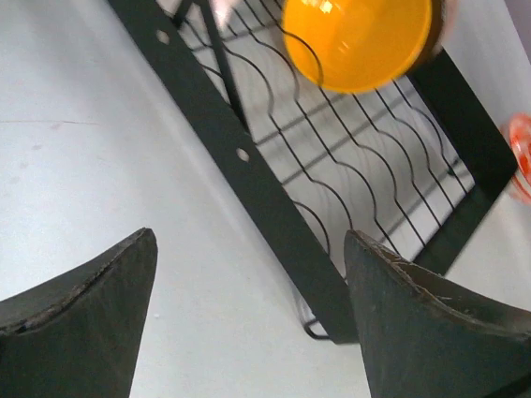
Q1. Left or right of the claw is the rack at pixel (384,162)?
(A) left
(B) right
A1. B

Q2. The yellow bowl at pixel (357,7) is to the right of the end effector, true?
(A) No
(B) Yes
A2. B

Q3. How much farther forward along the gripper's pointing direction is the rack at pixel (384,162) than the fingertips?
(A) 12 cm
(B) 28 cm
(C) 18 cm
(D) 42 cm
A3. C

